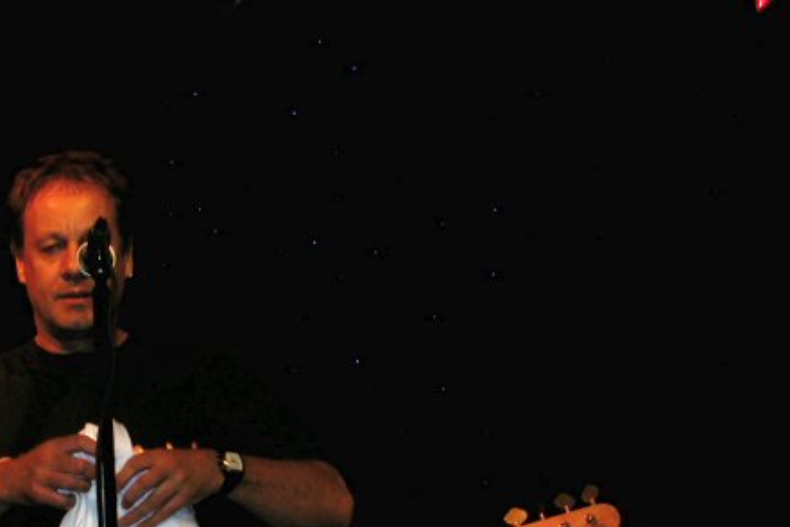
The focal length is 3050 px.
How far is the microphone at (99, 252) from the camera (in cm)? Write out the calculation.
Edge pixels: (97, 219), (109, 277)
True span across the view ≈ 7.8 cm
Span in pixels = √((109 - 97)² + (277 - 219)²) = 59 px
Depth = focal length · true span / span in pixels = 3050 · 7.8 / 59 = 403.2 cm
